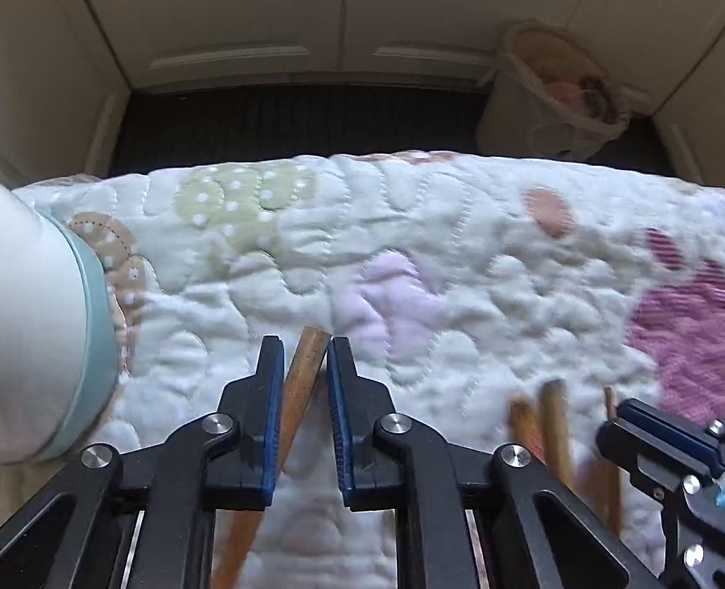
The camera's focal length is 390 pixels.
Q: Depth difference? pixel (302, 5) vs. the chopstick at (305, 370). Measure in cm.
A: ~41.2 centimetres.
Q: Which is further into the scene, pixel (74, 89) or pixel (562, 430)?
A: Pixel (74, 89).
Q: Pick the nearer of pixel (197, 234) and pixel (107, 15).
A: Pixel (197, 234).
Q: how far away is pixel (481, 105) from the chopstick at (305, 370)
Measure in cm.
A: ~85.4 centimetres.
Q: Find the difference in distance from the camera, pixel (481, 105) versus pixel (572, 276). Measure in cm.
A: ~64.0 centimetres.
